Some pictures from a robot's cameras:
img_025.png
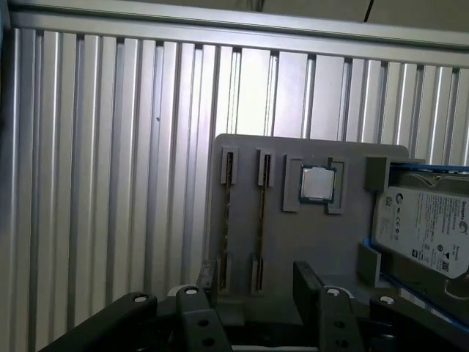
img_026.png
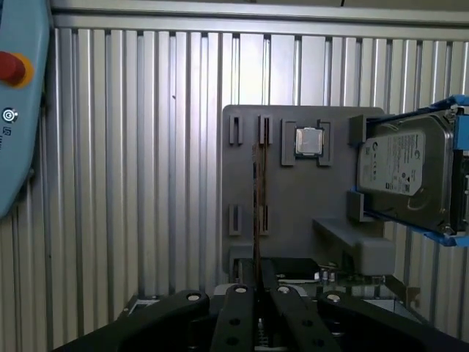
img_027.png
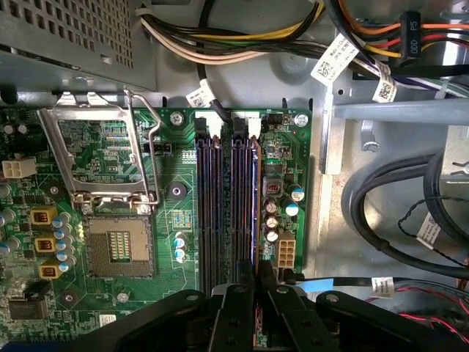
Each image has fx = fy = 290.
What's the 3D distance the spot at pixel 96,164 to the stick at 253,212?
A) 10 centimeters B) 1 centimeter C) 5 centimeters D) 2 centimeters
A
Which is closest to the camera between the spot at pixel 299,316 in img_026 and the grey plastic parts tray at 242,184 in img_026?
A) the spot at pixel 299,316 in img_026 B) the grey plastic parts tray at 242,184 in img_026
A
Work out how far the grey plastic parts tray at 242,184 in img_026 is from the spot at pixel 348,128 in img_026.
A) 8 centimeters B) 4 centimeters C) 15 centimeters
C
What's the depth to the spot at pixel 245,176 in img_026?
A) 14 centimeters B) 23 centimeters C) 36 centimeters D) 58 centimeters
C
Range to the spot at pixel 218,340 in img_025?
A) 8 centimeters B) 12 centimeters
A
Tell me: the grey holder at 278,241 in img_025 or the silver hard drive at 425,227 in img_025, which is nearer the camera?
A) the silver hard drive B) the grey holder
A
